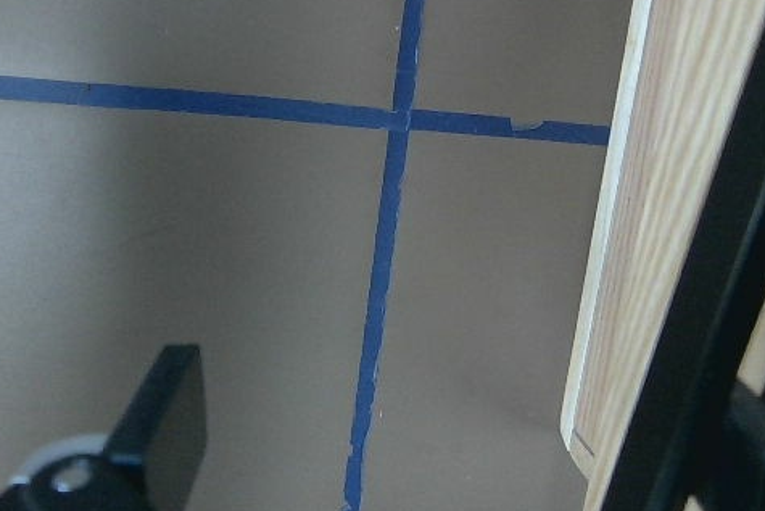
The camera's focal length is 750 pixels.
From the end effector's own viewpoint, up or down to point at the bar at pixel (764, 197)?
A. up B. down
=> A. up
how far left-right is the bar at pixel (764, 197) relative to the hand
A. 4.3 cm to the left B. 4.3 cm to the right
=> B. 4.3 cm to the right
